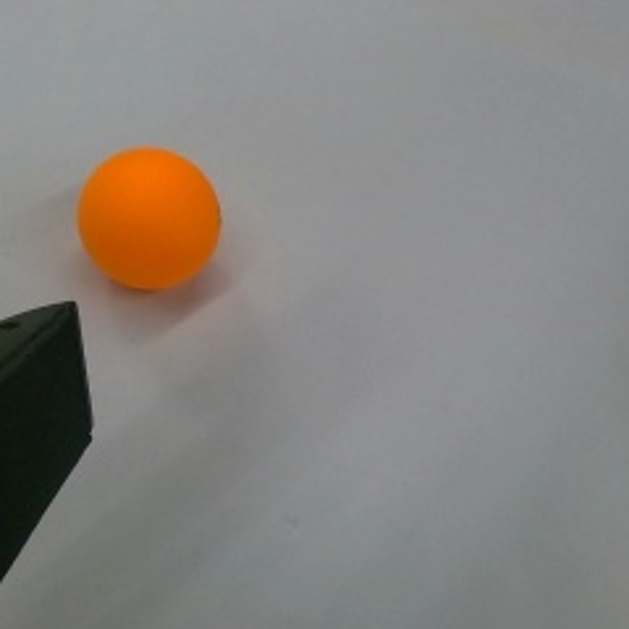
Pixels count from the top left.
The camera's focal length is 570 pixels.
- Before I pick it up, is the ball wider than 20 mm?
- Yes
- How far from the camera would you say the ball is, in millimetres?
- About 153 mm
